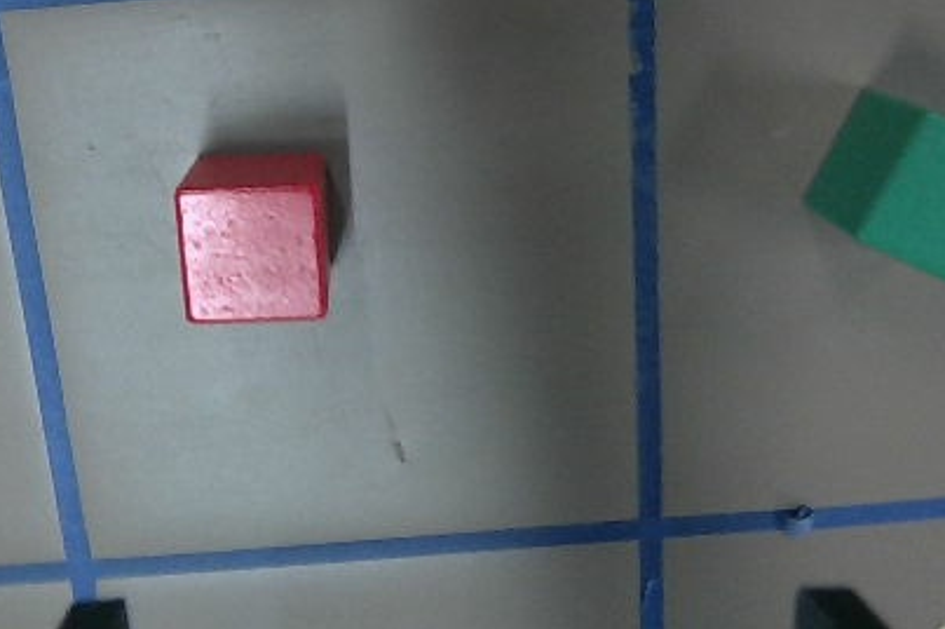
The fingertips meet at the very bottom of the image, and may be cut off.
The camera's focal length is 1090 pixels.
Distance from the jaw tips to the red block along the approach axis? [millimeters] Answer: About 211 mm along the axis.
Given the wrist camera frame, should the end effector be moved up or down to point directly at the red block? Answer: The answer is up.
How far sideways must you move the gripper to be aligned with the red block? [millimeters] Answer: 54 mm left, more or less.
